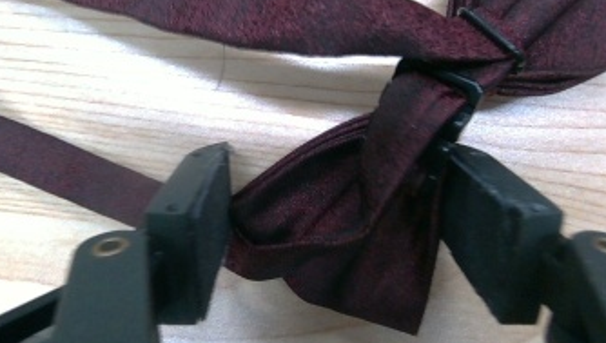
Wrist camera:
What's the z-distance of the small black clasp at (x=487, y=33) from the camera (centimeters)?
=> Around 7.7 centimeters
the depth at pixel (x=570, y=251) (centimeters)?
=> Around 6.1 centimeters
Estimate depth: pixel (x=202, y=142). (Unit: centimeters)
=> Around 10.9 centimeters
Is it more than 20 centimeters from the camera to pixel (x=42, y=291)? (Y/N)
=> N
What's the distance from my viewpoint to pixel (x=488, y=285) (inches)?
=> Around 2.9 inches
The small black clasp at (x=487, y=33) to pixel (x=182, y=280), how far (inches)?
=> Around 2.9 inches
